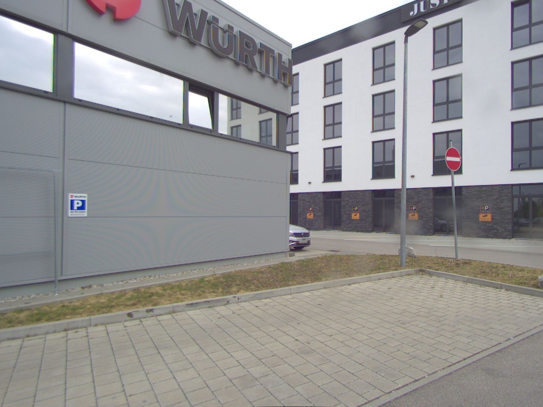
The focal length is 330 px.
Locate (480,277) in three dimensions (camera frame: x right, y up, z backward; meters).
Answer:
(4.15, -1.41, -6.35)

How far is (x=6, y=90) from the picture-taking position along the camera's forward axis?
561cm

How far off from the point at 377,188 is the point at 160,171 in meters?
18.3

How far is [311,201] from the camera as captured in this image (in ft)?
86.1

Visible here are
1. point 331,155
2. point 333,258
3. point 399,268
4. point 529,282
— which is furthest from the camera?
point 331,155

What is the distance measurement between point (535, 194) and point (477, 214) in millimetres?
2880

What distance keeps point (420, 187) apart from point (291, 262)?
49.1 feet

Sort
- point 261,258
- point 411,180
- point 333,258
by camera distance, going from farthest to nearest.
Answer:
point 411,180 → point 261,258 → point 333,258

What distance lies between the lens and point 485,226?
17.9 m

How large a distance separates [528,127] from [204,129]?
17.7m

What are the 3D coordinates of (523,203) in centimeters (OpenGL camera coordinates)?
(1351, 0, -1699)

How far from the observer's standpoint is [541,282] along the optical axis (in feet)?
19.0

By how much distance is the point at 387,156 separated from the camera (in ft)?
73.6

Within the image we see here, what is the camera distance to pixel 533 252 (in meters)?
10.9

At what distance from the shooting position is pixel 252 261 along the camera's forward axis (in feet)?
30.9

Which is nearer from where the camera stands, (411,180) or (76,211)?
(76,211)

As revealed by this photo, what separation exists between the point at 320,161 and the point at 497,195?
12154mm

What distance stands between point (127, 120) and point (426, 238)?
14657 millimetres

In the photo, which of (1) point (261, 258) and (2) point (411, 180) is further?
(2) point (411, 180)

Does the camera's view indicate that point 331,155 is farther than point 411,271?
Yes

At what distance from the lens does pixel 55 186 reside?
6.12 meters

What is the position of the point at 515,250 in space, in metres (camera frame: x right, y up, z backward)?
(8.68, -1.61, -11.30)

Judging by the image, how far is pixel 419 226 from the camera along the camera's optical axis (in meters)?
20.4
